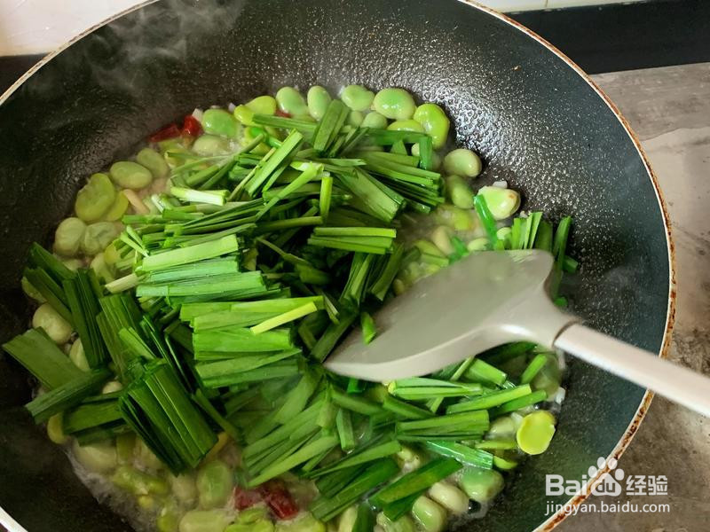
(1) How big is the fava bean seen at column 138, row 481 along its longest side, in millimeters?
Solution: 24
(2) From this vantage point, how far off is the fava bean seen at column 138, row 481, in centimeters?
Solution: 38.7
